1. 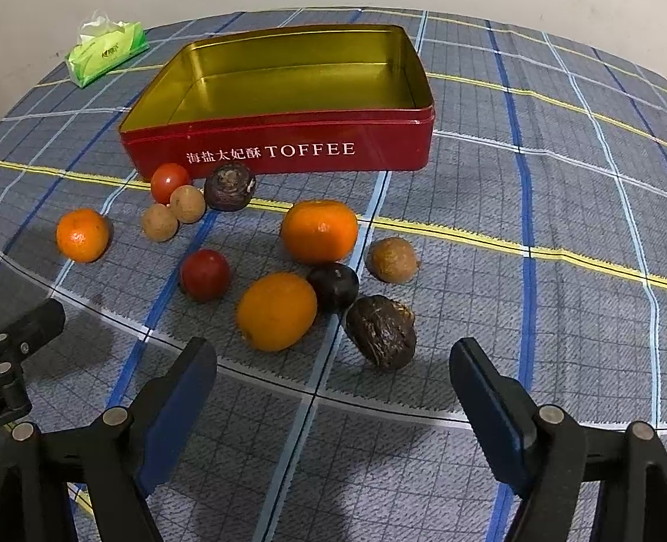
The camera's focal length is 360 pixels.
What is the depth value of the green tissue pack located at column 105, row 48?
38.9 cm, roughly.
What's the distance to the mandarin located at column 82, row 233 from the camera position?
That's 19.7 cm.
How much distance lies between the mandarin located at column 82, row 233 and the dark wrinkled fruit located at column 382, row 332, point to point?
Around 20.1 cm.
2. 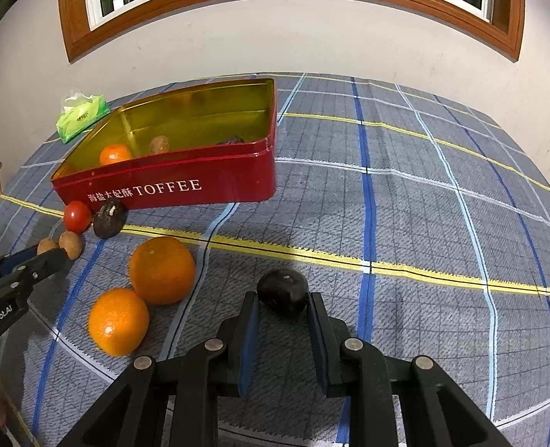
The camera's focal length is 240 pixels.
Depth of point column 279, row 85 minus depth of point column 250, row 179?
It's 21.9 cm deeper.
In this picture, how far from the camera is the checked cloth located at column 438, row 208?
I'd estimate 17.4 cm.
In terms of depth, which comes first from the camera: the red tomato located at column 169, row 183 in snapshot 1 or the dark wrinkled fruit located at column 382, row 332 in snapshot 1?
The dark wrinkled fruit, I think.
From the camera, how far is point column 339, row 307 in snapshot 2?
Roughly 12.7 cm.
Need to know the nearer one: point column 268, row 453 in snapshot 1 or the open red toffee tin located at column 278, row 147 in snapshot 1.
It's point column 268, row 453 in snapshot 1.
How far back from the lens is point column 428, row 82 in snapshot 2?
I'd estimate 48.5 cm.
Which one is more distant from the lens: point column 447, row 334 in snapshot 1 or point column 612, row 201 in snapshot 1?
Point column 612, row 201 in snapshot 1.
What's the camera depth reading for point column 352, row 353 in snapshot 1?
Somewhere near 17.9 cm.
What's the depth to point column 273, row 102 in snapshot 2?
20.0 cm or so.
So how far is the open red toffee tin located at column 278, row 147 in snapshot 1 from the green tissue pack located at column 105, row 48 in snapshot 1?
Around 43.8 cm.
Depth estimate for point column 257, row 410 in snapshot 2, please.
About 9.2 cm from the camera.
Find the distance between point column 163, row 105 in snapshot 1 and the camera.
Maybe 28.5 cm.
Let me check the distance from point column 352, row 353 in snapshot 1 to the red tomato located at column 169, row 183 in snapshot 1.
It's about 16.5 cm.
